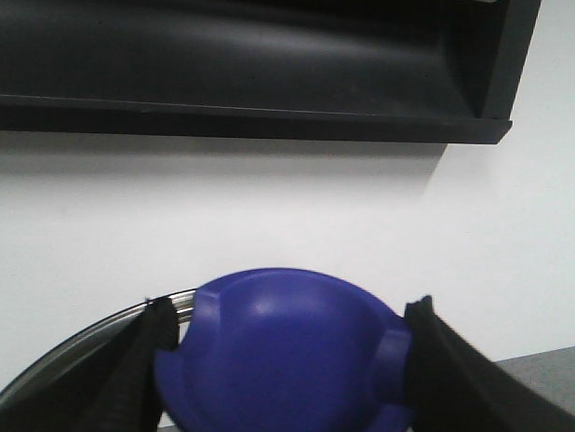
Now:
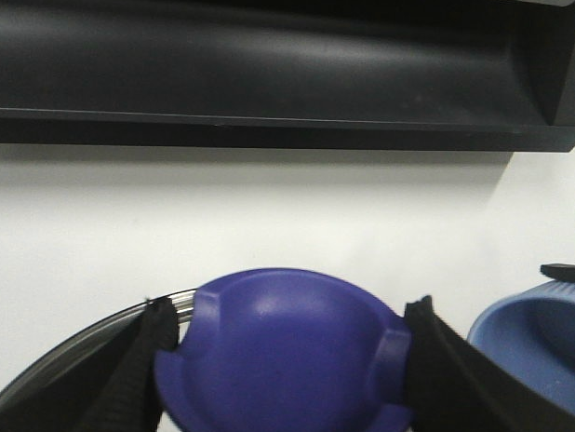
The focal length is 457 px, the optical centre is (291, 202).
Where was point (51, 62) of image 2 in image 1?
out of view
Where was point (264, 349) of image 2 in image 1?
moved
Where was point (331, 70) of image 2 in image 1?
[266, 58]
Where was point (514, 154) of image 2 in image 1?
[447, 145]
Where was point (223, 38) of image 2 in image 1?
[152, 22]
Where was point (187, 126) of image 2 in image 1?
[111, 112]
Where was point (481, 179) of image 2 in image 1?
[417, 170]
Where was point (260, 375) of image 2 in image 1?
moved
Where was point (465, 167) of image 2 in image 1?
[401, 158]
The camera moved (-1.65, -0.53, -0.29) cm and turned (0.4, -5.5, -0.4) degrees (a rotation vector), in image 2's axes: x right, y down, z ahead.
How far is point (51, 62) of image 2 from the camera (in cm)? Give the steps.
Same point in image 1: out of view, so can't triangulate
Depth by eye ≈ 31.7 cm
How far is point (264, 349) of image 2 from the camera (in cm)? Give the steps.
Same point in image 1: it moved, so can't triangulate
Depth by eye ≈ 11.5 cm
